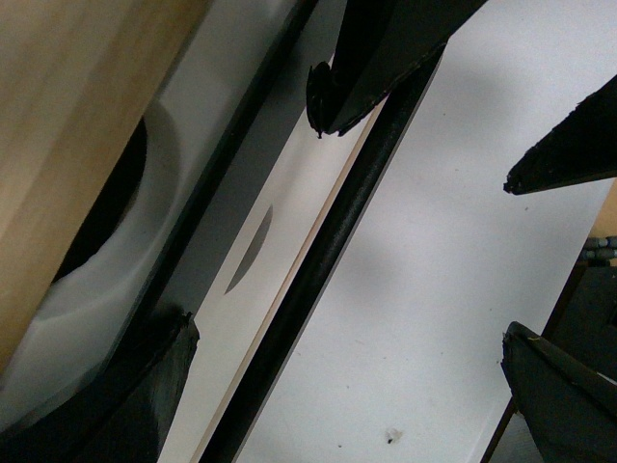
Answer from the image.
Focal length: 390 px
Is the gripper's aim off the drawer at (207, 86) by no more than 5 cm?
No
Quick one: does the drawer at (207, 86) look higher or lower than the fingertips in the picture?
Higher
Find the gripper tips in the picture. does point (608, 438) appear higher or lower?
Lower
